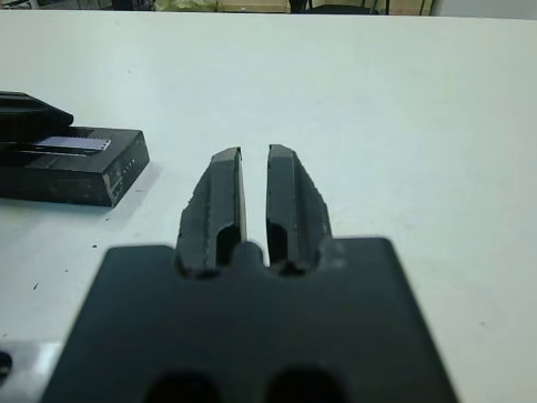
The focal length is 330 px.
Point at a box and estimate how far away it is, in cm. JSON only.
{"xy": [88, 165], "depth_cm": 19.7}
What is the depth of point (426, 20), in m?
0.576
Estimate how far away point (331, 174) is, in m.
0.228
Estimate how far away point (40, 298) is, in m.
0.155
